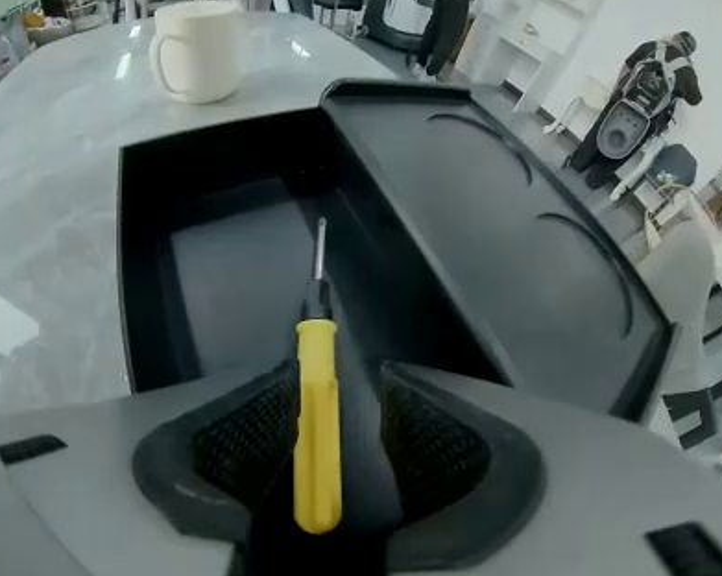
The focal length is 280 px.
Can you tell how far the point at column 207, row 346 is from the camera? About 150 millimetres
please estimate depth for the point at column 553, row 106 About 2582 millimetres
Depth of the point at column 274, row 181 minus depth of the point at column 370, row 384? About 41 millimetres
